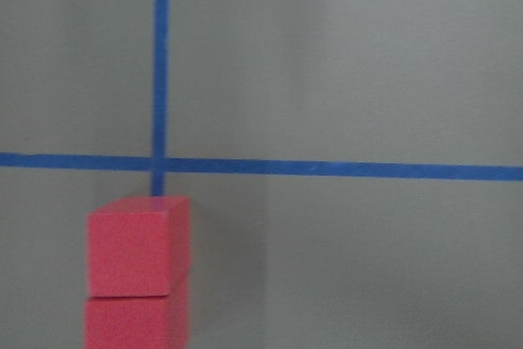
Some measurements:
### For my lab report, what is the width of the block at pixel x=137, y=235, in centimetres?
6.5 cm wide.

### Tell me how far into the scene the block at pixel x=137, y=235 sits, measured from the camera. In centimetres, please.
28.0 cm or so.

